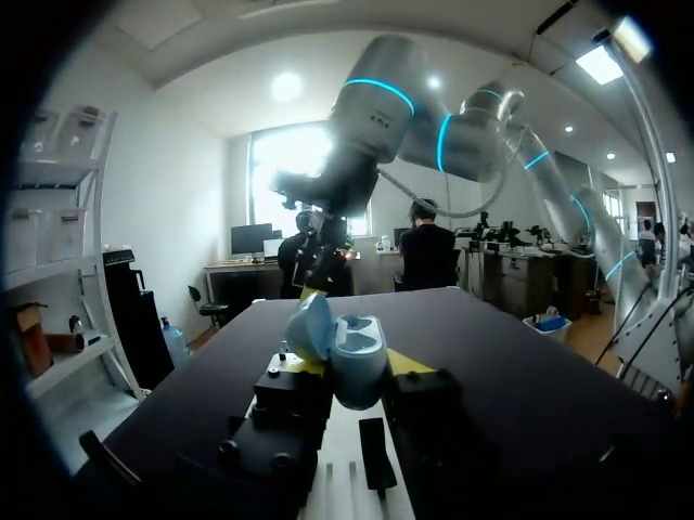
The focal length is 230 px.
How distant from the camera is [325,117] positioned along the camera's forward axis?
2.445 meters

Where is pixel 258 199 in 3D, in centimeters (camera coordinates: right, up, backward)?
(-130.8, 86.5, -274.1)

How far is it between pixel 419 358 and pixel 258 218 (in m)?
2.929

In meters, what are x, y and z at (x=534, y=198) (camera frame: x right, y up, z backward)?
(2.500, 0.939, -2.416)

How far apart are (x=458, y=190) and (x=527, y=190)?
1070 mm

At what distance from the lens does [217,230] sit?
239.3 cm

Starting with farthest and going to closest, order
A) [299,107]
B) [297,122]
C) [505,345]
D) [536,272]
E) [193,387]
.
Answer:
[297,122] → [299,107] → [536,272] → [505,345] → [193,387]

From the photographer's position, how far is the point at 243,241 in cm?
241.6

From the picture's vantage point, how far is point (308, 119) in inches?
96.54

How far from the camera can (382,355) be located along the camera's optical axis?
96 millimetres

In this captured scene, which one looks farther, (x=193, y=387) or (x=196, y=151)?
(x=196, y=151)

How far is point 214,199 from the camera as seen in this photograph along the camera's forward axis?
2.296 meters

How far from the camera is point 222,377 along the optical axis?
0.897 ft

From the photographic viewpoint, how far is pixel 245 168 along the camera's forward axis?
2.591 m

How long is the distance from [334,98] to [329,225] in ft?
8.430

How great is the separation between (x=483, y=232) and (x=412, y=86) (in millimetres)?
2045

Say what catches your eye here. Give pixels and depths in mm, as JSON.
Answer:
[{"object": "case", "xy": [356, 345], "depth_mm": 98}]

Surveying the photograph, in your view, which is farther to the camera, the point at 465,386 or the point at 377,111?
the point at 465,386
